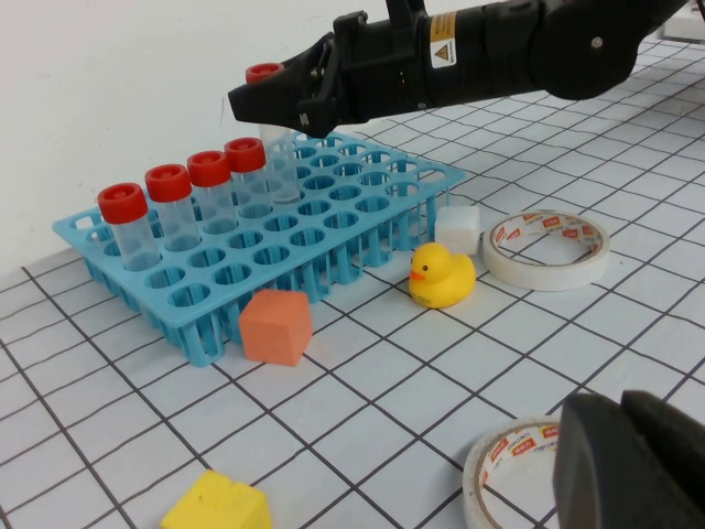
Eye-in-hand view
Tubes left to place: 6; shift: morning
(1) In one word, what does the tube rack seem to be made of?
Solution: Plastic.
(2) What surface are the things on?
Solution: They are on a white surface marked with a grid of dark lines.
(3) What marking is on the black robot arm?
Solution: It has a yellow-orange label with a warning triangle.
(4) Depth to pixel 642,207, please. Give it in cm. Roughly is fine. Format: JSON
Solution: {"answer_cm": 59}
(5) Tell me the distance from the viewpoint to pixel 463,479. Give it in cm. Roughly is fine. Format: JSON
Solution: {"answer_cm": 33}
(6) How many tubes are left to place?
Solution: There are 6 tubes left to place.
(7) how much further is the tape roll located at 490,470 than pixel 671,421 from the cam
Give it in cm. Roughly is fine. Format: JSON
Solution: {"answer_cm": 25}
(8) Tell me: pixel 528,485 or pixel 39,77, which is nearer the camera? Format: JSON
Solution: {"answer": "pixel 528,485"}
